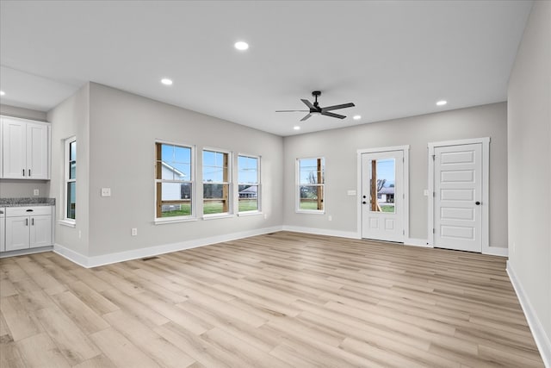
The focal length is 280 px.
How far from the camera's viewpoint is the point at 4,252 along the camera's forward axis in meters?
4.95

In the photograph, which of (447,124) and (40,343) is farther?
(447,124)

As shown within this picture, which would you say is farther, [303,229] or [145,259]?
[303,229]

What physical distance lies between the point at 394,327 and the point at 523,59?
120 inches

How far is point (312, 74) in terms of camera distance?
4051 millimetres

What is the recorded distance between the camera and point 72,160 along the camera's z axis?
5.23 m

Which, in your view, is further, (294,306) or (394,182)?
(394,182)

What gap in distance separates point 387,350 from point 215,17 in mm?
3232

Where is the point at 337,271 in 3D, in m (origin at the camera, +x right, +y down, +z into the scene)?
(0.92, 1.28, 4.14)

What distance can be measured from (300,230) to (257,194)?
5.27 ft

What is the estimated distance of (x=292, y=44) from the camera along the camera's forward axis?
127 inches

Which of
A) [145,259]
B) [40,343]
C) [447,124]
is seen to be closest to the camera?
[40,343]

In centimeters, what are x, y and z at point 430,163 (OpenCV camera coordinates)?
(327, -44, 596)

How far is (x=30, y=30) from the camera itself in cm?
295

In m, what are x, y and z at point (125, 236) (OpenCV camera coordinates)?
(-2.52, 0.88, 4.73)

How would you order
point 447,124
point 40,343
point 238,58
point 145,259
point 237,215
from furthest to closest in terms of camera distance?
point 237,215 > point 447,124 > point 145,259 > point 238,58 > point 40,343

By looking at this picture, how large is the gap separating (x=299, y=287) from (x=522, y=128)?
3.02 metres

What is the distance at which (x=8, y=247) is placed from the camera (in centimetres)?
495

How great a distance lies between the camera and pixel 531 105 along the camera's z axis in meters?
2.57

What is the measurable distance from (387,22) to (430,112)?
3812 millimetres

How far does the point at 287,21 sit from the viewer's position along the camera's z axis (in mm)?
2775

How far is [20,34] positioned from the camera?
3016 millimetres

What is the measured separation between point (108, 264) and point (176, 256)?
3.45 feet
